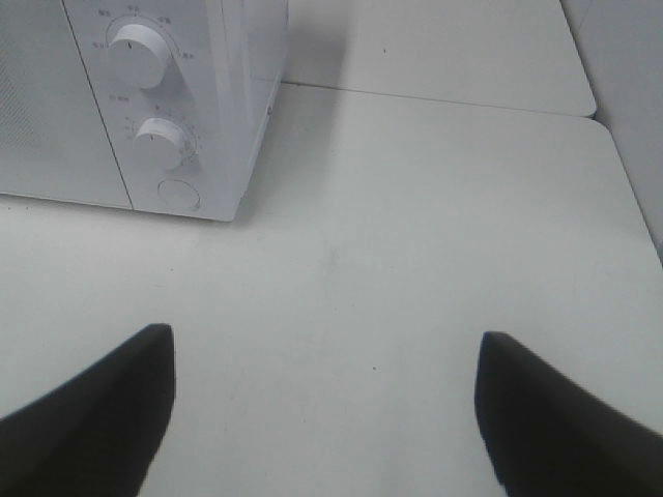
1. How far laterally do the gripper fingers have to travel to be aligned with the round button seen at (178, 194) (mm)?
About 123 mm left, I think.
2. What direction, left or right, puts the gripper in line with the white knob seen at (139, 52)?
That's left.
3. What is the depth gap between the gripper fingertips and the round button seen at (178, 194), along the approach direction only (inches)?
Estimated 12.7 in.
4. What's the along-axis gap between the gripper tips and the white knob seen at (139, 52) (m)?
Around 0.241 m forward.
